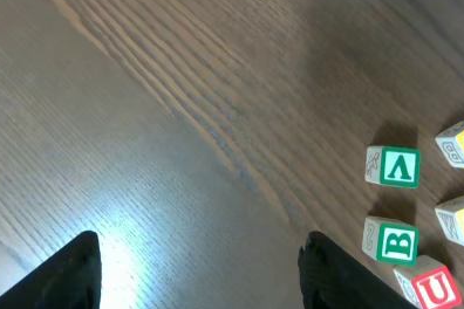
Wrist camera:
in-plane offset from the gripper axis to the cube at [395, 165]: right 0.155 m, down 0.090 m
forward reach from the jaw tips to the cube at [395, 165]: 0.180 m
